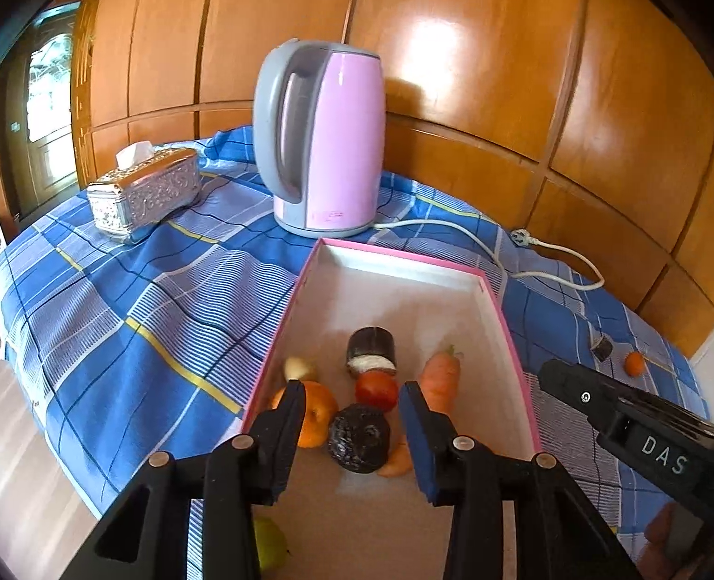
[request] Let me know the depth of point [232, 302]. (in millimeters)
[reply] ~244 mm
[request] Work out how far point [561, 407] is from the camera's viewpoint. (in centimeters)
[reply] ~21.2 cm
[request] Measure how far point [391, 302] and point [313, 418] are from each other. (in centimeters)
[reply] ~15.6 cm
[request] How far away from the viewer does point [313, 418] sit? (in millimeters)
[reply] ~144 mm
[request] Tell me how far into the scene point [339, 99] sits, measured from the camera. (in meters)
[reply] ~0.254 m
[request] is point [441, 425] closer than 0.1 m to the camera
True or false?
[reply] True
